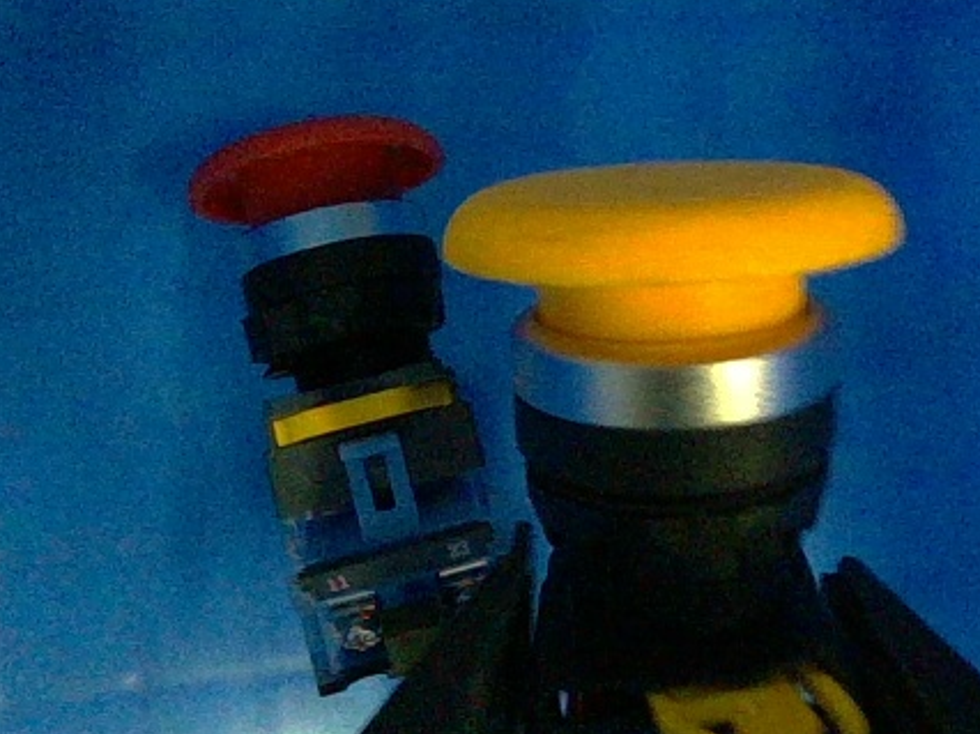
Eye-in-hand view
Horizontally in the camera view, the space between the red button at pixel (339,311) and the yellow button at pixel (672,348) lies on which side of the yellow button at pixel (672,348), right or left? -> Left.
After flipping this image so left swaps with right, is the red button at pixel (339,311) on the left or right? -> Right.
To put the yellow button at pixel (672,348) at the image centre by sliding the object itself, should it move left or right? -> Left.
